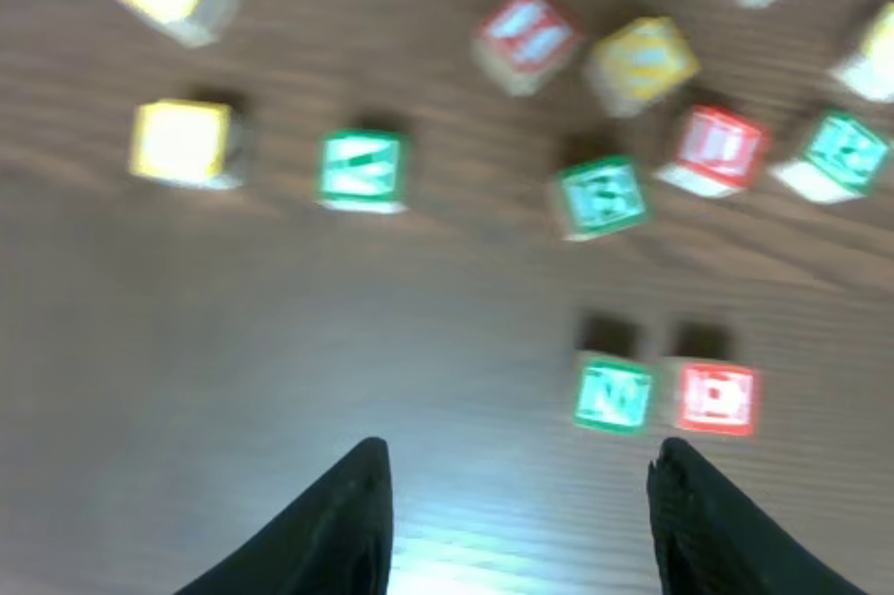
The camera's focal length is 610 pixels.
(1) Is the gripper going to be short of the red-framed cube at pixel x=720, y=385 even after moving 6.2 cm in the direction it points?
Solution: Yes
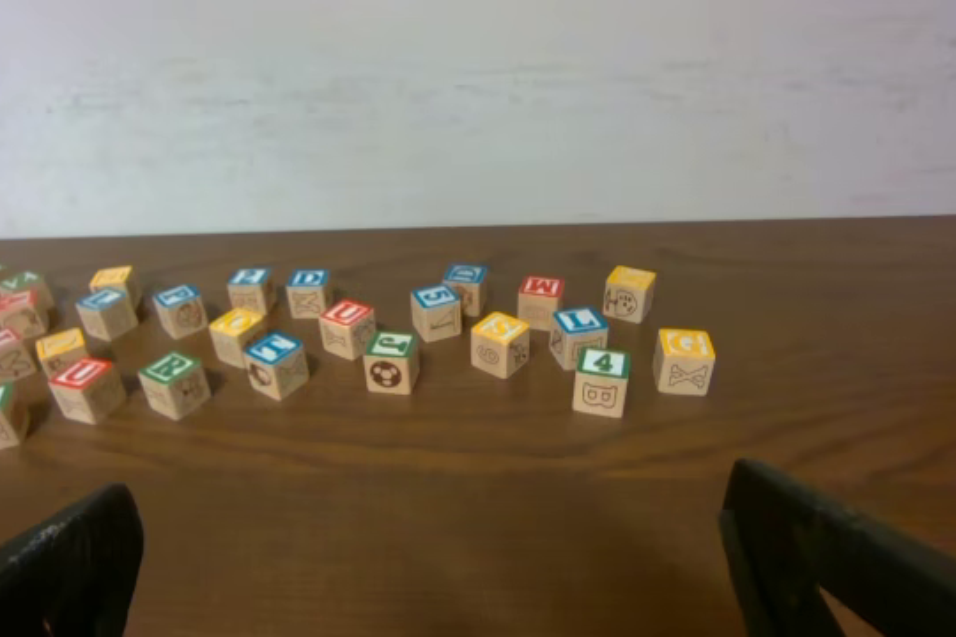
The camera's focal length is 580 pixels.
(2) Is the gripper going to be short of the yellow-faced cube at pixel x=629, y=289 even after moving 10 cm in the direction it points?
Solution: Yes
